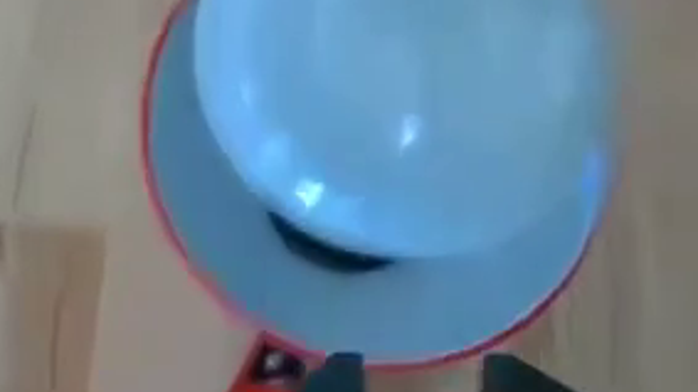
Is the spot at column 450, row 33 farther from the camera than the spot at column 85, row 210, or is it the other way around? Reply in plain English.
The spot at column 85, row 210 is the farther one.
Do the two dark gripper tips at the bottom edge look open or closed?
Open, with a gap between them.
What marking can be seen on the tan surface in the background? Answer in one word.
Woodgrain
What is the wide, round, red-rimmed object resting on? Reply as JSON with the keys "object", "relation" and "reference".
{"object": "round red-rimmed object", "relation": "on", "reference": "wooden surface"}
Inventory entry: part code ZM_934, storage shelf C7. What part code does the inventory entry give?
The part code in the entry is ZM_934.
The spot seen at column 395, row 70 vs the spot at column 193, row 388, which is nearer the lens? Reply in plain English.
Closer: the spot seen at column 395, row 70
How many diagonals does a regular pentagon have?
A regular pentagon has five diagonals.
